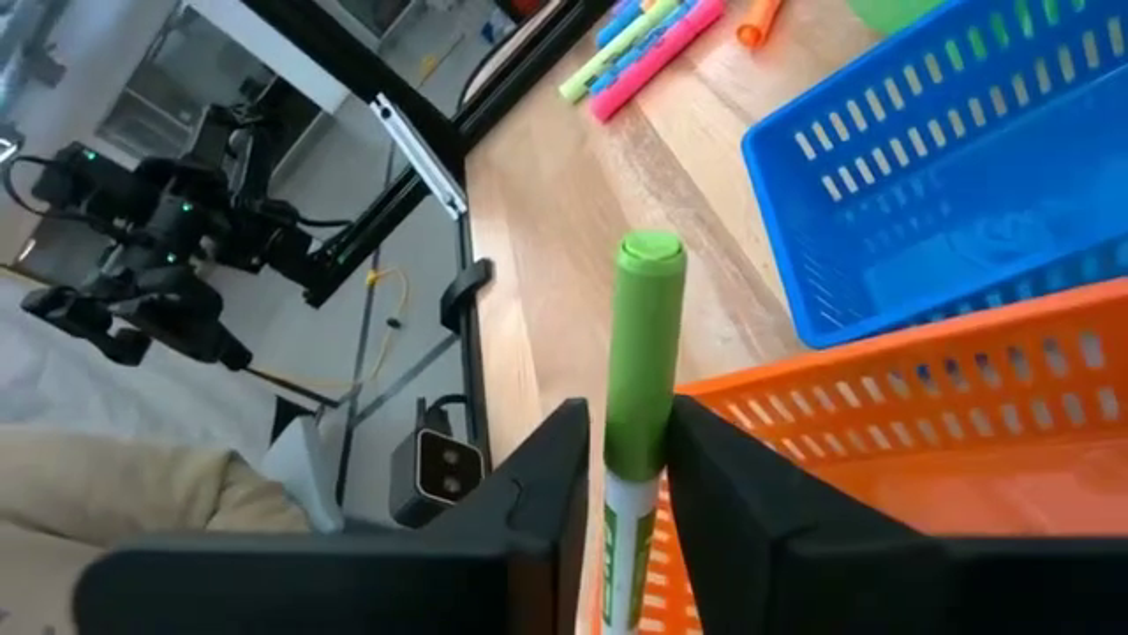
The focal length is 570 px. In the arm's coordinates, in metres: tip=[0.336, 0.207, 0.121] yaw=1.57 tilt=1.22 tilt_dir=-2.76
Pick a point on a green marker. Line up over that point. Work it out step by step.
Green marker: at (644, 336)
Spot straight below the gripper: (884, 564)
Error right in the picture: about 0.020 m, after correcting for the viewing angle (in raw pixels, the point is left of the landing spot)
Error up in the picture: about -0.002 m
Picture right, in the arm's axes = (cos(yaw), sin(yaw)) = (cos(1.57), sin(1.57)) = (0.001, 1.000)
Picture up, in the arm's axes = (-sin(yaw), cos(yaw)) = (-1.000, 0.001)
Move = error right * picture right + error up * picture up = 0.020 * (0.001, 1.000) + (-0.002) * (-1.000, 0.001) = (0.002, 0.020) m
Target = tip + move = (0.336, 0.207) + (0.002, 0.020) = (0.338, 0.227) m
Distance to move = sqrt(0.002^2 + 0.020^2) = 0.02010 m
Already lined up (within 0.02 m)? 0.02010 >= 0.02, so no
